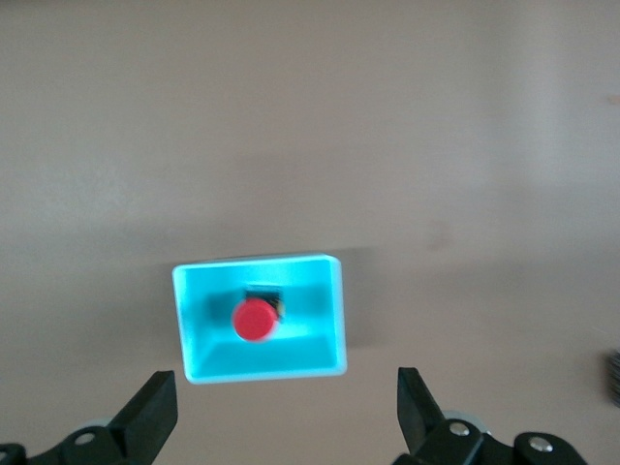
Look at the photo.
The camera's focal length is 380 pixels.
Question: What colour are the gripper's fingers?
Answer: The gripper's fingers are black.

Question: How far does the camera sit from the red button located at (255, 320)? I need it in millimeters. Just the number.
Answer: 322

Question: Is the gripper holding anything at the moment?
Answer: No, nothing

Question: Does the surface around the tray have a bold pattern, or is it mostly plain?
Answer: It is mostly plain, with soft shadows and faint glossy reflections.

